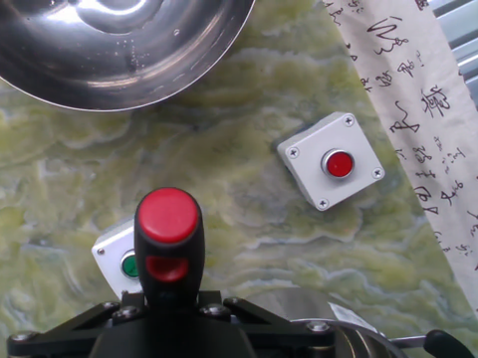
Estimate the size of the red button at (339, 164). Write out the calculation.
True span ≈ 2.5 cm
Endpoints: (326, 164), (353, 164)
Span in pixels = 353 - 326 = 27 px
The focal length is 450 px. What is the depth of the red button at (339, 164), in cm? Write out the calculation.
Depth = focal length × true span / span in pixels = 450 × 2.5 / 27 = 41.7 cm
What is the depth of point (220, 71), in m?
0.51
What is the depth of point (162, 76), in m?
0.42
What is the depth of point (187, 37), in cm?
44.7
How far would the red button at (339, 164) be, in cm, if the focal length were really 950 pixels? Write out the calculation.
Depth = focal length × true span / span in pixels = 950 × 2.5 / 27 = 88.0 cm
